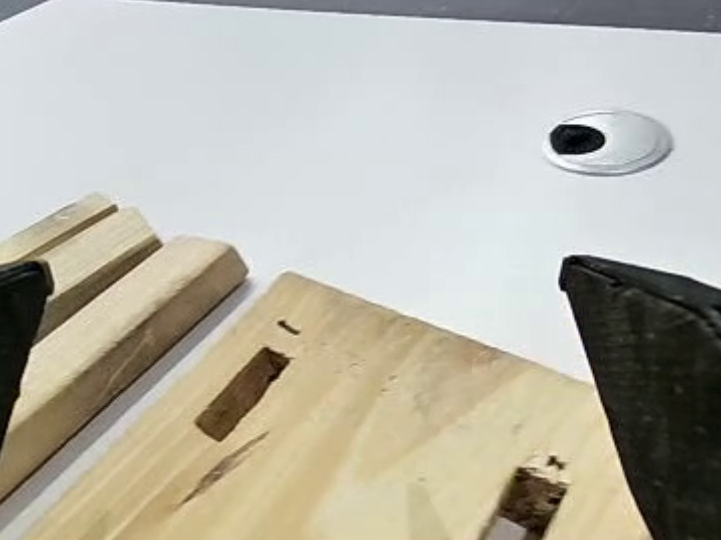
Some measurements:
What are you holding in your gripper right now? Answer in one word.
Nothing
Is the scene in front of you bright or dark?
The scene is brightly lit.
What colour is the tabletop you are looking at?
White or very pale grey
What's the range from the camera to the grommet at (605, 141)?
Approx. 12.4 in
